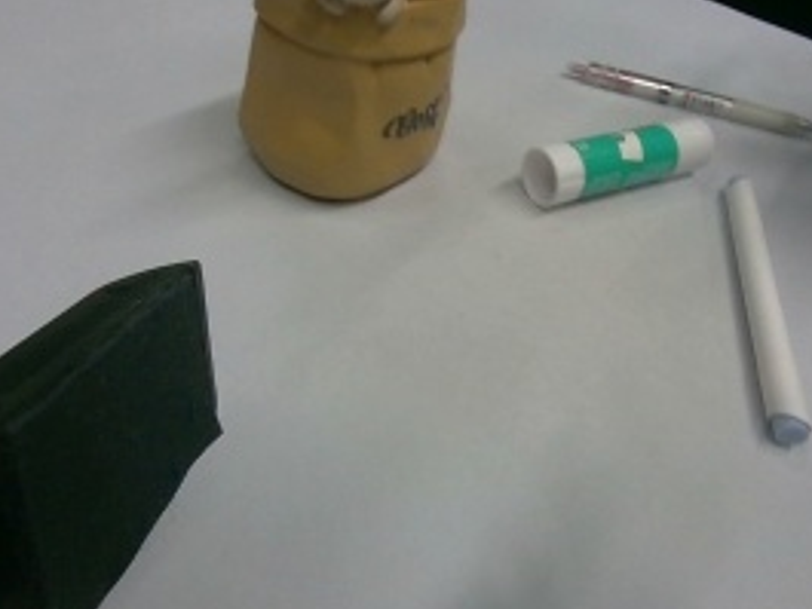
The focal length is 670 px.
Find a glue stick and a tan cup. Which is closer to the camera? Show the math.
Glue stick: pixel (599, 163), depth ≈ 27.9 cm
Tan cup: pixel (347, 99), depth ≈ 23.0 cm
Depths: 23.0 < 27.9
Closer: tan cup
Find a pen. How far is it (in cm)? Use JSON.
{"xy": [599, 74], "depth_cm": 38.1}
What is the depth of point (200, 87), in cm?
30.3
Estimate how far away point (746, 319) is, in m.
0.255
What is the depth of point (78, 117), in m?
0.268
